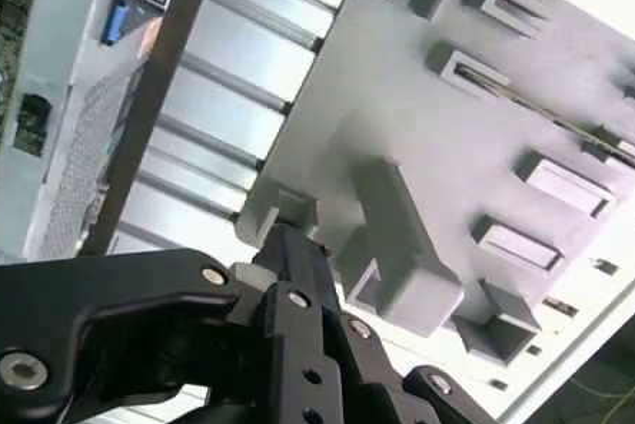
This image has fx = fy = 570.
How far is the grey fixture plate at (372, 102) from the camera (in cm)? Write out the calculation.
True size ≈ 20.3 cm
Edge pixels: (312, 71), (606, 217)
Size in pixels = √((606 - 312)² + (217 - 71)²) = 328 px
Depth = focal length · true size / size in pixels = 570 · 20.3 / 328 = 35.3 cm
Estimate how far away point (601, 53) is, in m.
0.311
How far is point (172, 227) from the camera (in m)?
0.385
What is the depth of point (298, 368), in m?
0.095
